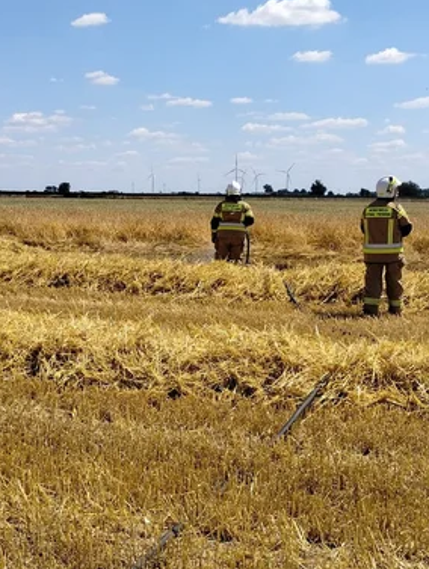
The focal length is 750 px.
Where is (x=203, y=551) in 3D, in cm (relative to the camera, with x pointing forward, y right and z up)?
(405, -6, -150)

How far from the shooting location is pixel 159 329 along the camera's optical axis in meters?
8.83

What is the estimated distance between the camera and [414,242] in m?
21.2

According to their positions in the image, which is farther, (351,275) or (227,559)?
(351,275)

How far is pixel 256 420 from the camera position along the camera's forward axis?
21.2 ft

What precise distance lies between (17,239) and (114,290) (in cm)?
894

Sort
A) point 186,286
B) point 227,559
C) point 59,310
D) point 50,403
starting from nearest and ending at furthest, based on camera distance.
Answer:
point 227,559 → point 50,403 → point 59,310 → point 186,286

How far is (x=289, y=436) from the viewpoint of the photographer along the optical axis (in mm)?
6058

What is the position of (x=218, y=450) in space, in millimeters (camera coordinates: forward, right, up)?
(5598, 31, -1265)

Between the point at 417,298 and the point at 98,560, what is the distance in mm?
10347

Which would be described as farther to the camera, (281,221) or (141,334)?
(281,221)

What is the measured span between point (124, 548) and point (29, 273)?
11.5 metres

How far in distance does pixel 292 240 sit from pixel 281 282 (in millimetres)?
7403

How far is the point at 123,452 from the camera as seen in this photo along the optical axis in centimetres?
553

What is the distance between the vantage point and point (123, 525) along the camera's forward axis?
14.4 feet

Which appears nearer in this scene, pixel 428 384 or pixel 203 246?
pixel 428 384

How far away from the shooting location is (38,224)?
2360 centimetres

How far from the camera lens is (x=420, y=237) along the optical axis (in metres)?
21.6

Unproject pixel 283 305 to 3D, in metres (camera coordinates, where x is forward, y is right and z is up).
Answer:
(12.70, 1.15, -0.37)

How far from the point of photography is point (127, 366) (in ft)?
25.4

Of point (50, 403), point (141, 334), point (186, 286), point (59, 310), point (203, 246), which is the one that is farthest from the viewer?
point (203, 246)

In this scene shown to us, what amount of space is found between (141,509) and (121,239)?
18.3 meters

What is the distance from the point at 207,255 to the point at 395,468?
1486cm
